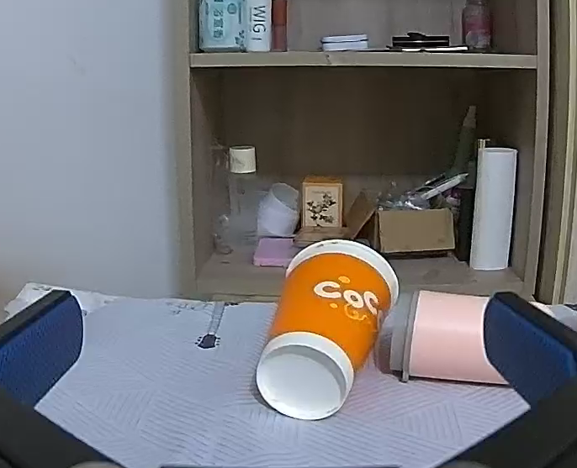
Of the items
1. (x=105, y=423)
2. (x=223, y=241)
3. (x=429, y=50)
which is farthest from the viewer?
(x=223, y=241)

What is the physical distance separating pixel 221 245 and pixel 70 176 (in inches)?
16.77

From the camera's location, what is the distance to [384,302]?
466mm

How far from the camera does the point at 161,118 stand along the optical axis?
1.176 metres

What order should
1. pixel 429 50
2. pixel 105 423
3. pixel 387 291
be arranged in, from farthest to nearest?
pixel 429 50 → pixel 387 291 → pixel 105 423

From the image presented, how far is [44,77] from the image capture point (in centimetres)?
117.0

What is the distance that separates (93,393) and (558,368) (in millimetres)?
371

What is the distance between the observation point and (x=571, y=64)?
71.1 centimetres

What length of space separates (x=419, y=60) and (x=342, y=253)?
403mm

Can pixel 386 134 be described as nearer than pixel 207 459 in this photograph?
No

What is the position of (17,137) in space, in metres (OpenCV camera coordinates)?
(-0.563, -0.190, 1.207)

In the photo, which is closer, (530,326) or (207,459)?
(530,326)

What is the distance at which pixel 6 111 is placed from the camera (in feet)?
3.913

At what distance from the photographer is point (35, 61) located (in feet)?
3.808

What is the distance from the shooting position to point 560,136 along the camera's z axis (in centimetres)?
76.5

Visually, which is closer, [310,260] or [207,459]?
[207,459]

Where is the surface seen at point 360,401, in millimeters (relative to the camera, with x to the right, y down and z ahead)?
(49, 115, 419)

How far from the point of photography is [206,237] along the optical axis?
36.59 inches

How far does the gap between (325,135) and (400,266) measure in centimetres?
29.0

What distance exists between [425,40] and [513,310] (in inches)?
34.11

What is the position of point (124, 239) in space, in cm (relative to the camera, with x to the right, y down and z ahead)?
(-33.2, 1.6, 125.1)

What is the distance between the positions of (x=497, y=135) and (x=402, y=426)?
0.687 meters

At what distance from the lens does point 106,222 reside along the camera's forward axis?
1.243m
